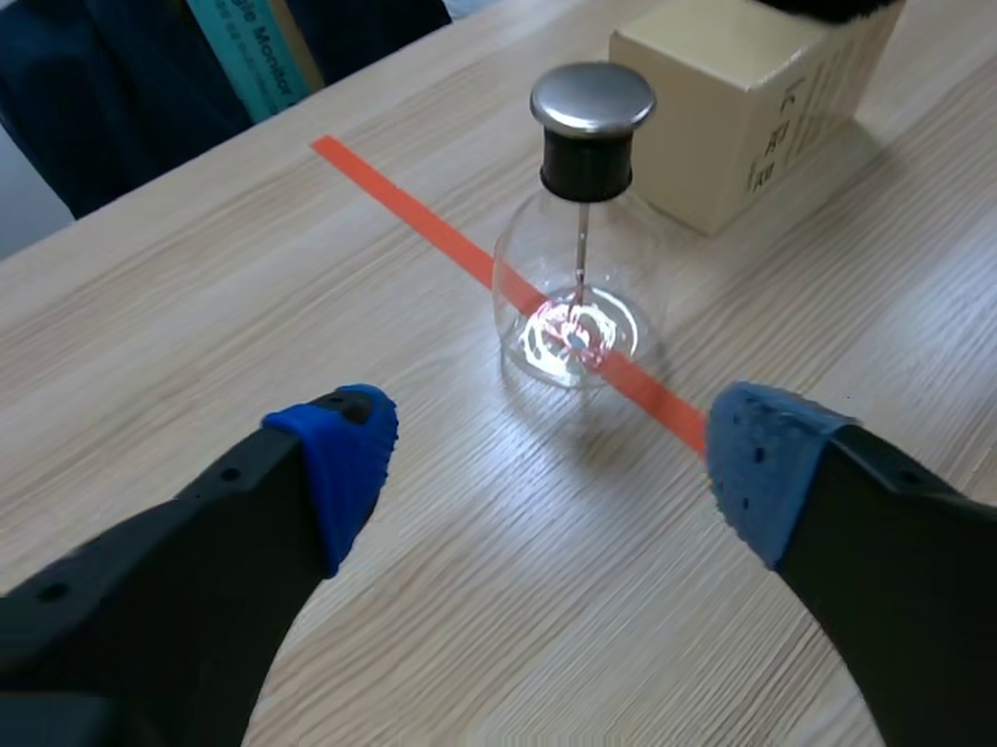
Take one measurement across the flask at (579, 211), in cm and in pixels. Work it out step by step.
Actual size ≈ 16.0 cm
Edges: (579, 63), (579, 386)
Size in pixels = 386 − 63 = 323 px
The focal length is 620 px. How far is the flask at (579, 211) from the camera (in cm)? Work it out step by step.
Depth = focal length × actual size ÷ size in pixels = 620 × 16.0 ÷ 323 = 30.7 cm
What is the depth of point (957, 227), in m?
0.382
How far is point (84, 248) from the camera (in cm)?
45.6
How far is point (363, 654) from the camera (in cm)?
27.8
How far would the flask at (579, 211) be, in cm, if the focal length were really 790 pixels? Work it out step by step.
Depth = focal length × actual size ÷ size in pixels = 790 × 16.0 ÷ 323 = 39.1 cm
